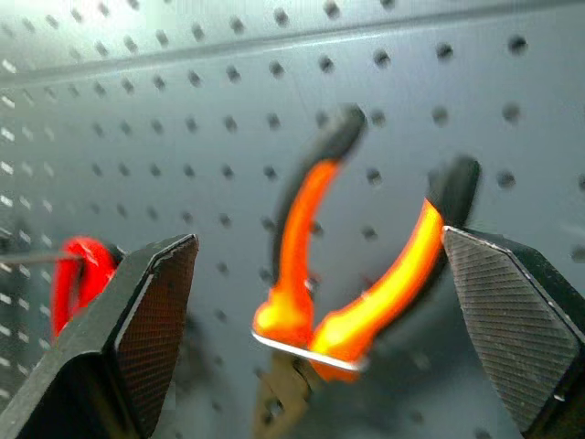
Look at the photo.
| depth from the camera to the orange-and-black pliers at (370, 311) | 12 cm |
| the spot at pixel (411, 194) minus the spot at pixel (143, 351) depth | 8 cm |
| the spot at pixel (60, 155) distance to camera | 23 cm |
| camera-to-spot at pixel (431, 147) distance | 15 cm |
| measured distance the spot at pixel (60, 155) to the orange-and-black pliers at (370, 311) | 22 cm |
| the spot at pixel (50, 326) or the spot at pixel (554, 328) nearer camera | the spot at pixel (554, 328) |
